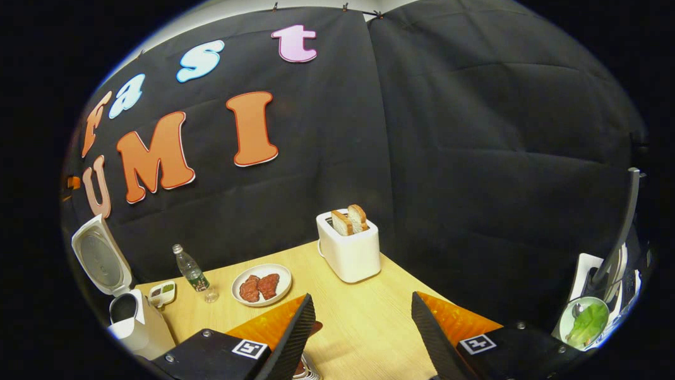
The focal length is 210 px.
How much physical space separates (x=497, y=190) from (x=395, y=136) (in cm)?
46.2

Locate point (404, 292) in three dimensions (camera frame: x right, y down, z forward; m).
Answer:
(0.152, 0.269, 0.392)

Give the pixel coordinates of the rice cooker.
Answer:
(126,323)

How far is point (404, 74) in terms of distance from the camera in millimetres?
654

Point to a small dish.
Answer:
(162, 293)

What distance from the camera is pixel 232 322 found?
0.348 m

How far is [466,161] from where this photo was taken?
54.0 centimetres

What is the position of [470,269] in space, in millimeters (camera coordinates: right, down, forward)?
(482, 324, 562)

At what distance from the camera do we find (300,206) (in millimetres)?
754

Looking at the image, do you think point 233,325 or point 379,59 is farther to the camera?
point 379,59

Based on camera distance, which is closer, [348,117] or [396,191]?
[348,117]

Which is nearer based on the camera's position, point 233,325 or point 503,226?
point 233,325

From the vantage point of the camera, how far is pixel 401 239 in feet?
2.776

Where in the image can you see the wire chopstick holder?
(307, 377)

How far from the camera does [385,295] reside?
0.396 metres

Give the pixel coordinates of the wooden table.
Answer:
(369,317)

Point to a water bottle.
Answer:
(191, 272)

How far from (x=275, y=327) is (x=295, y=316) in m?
0.017

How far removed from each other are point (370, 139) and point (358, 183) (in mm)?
215

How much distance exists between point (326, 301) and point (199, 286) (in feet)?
1.226

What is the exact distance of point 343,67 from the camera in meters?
0.692

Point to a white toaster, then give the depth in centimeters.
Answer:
(349, 244), 42.8 centimeters

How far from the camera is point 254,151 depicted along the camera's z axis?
25.47 inches
